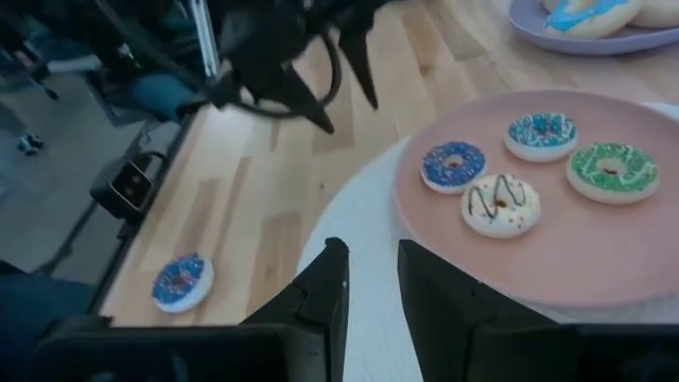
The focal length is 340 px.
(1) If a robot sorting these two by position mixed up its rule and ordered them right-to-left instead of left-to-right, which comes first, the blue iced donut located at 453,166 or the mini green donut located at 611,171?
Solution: the mini green donut
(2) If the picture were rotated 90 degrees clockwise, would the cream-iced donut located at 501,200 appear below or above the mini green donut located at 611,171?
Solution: above
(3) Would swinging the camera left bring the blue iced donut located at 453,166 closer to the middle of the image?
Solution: no
